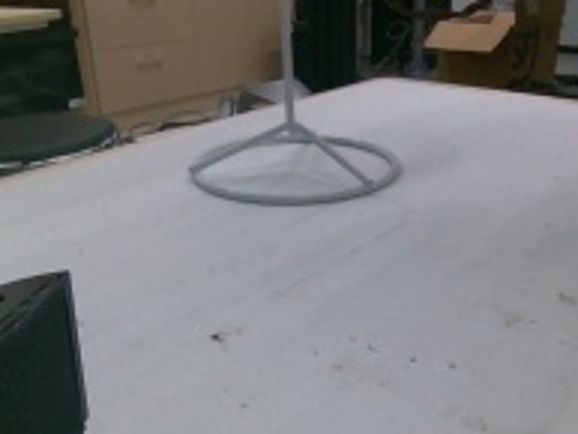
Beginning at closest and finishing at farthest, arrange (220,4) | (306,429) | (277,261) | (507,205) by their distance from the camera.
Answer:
(306,429) → (277,261) → (507,205) → (220,4)

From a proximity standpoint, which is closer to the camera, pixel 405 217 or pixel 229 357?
pixel 229 357

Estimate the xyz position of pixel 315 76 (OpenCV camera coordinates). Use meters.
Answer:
(0.102, -0.506, 2.402)

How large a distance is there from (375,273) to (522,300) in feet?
0.215

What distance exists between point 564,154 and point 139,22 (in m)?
2.780

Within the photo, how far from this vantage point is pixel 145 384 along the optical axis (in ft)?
0.736

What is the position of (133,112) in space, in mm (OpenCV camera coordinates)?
(-704, -473, 3057)

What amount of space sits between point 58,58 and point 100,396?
286.8 centimetres

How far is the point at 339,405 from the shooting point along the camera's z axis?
209mm

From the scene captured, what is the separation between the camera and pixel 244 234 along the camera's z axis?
13.42 inches

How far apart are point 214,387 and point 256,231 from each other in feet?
0.445

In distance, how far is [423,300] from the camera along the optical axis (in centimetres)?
27.0

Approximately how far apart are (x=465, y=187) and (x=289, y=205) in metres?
0.111

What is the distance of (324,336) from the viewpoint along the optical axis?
24.8cm

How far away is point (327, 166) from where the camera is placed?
44.4 cm

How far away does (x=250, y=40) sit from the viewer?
341.7cm

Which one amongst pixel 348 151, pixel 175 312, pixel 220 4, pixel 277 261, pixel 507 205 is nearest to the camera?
pixel 175 312

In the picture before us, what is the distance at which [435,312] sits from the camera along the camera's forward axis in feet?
0.856

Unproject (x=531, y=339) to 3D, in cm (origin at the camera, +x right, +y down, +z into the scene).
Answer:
(9.2, 4.7, 24.0)

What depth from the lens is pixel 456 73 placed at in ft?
7.458

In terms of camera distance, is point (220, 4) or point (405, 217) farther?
point (220, 4)

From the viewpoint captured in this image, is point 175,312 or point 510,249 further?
point 510,249

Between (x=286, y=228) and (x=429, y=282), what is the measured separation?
0.092 m
